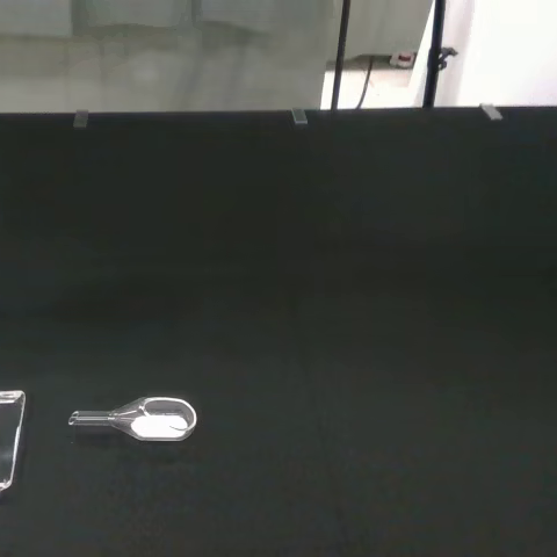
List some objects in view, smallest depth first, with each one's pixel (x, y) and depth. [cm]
1. clear plastic scoop: [151, 418]; 59.8 cm
2. black metal pole: [438, 28]; 127.5 cm

